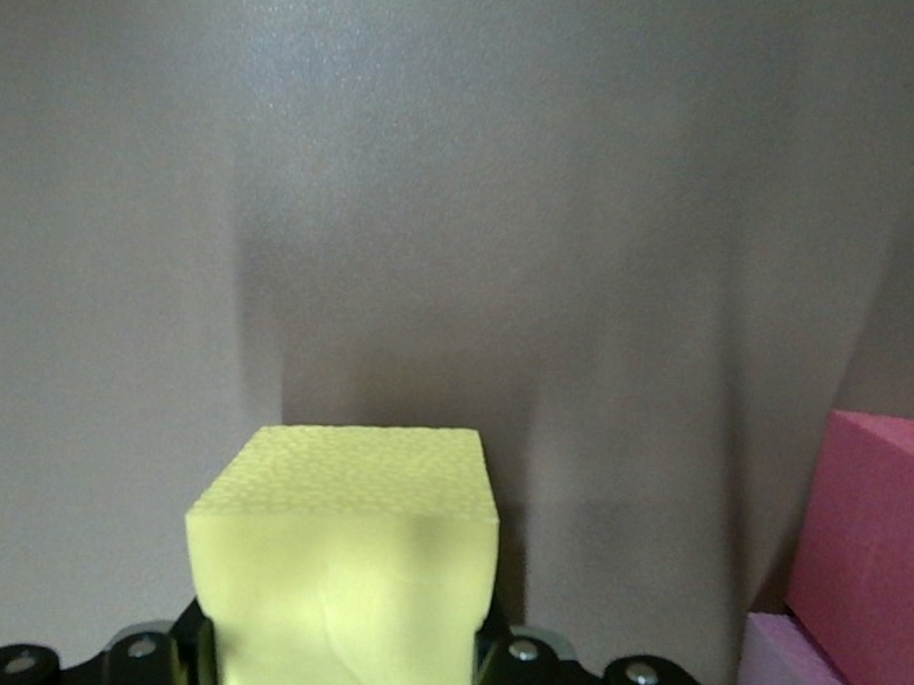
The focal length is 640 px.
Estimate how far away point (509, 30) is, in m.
0.159
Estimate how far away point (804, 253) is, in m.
0.165
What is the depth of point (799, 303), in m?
0.167
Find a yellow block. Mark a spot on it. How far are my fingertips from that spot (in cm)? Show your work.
Where the fingertips would meet: pixel (354, 612), depth ≈ 16.4 cm
Yellow block: pixel (343, 544), depth ≈ 11.9 cm
Ahead = object depth - fingertip depth = 11.9 - 16.4 = -4.5 cm
Right of the fingertips ≈ 0.1 cm
Down from the fingertips ≈ -3.0 cm
Straight-line distance = √(ahead² + right² + down²) = √((-4.5)² + 0.1² + (-3.0)²) = 5.4 cm
